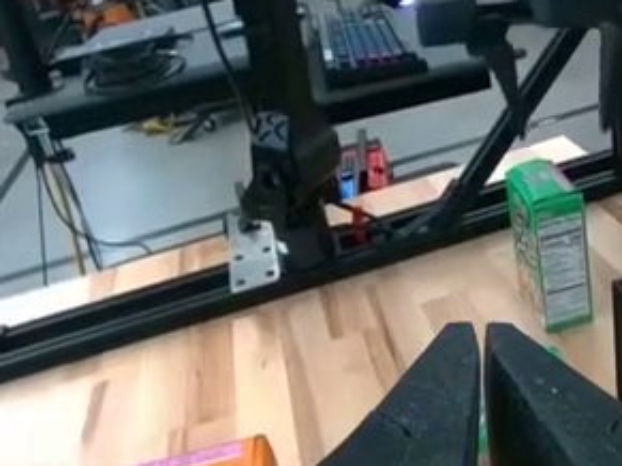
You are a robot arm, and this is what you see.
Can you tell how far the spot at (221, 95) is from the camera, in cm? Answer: 108.1cm.
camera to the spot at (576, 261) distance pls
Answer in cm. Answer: 51.9cm.
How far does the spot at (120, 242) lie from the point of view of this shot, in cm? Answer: 302.1cm.
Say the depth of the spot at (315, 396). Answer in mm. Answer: 571mm.
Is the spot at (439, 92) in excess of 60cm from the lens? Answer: Yes.
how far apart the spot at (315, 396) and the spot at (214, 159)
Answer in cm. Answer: 310.2cm.
